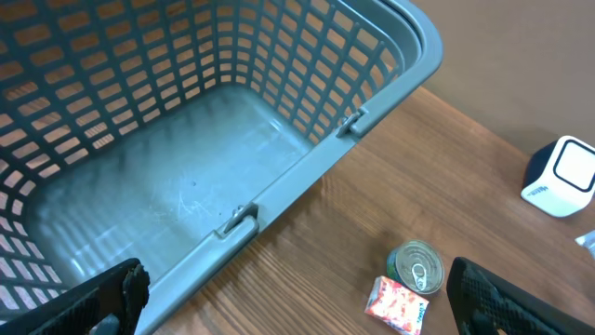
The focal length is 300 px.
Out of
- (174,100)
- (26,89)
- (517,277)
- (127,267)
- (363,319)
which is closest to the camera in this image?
(127,267)

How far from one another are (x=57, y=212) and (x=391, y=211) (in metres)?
0.473

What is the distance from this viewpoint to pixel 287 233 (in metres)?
0.446

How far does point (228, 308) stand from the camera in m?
0.383

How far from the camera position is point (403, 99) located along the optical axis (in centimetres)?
22.5

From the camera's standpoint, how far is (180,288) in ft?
0.444

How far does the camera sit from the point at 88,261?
353 mm

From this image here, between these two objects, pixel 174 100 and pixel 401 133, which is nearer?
pixel 174 100

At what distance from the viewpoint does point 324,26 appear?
0.349 meters

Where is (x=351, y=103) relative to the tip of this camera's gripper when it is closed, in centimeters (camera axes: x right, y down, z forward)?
(6.9, -11.5, 28.4)

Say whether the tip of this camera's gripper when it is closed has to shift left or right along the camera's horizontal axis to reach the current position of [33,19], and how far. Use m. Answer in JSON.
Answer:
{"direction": "left", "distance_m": 0.230}

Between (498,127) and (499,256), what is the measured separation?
0.294m

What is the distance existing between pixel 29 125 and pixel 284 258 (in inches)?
13.19

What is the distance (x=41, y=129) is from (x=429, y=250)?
1.698ft

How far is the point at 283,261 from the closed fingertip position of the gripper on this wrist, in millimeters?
345

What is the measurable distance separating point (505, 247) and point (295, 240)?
1.202 ft

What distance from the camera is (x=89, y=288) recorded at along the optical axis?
73 millimetres

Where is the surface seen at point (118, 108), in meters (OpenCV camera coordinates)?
(-0.231, -0.077, 0.385)

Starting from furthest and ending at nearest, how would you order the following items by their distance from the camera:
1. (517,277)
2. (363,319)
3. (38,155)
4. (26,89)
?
(517,277)
(363,319)
(38,155)
(26,89)

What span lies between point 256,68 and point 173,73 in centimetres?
12.2

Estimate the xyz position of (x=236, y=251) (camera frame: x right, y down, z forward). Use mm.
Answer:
(-31, 42, 152)

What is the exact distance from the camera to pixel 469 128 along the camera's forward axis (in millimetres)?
637

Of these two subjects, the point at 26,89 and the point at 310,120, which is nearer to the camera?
the point at 26,89

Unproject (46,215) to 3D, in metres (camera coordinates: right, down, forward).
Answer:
(-0.308, 0.058, 0.365)

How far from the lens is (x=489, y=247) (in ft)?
1.656

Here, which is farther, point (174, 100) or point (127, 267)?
point (174, 100)

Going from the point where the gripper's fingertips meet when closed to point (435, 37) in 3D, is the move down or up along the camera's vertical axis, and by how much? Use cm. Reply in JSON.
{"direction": "up", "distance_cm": 15.1}
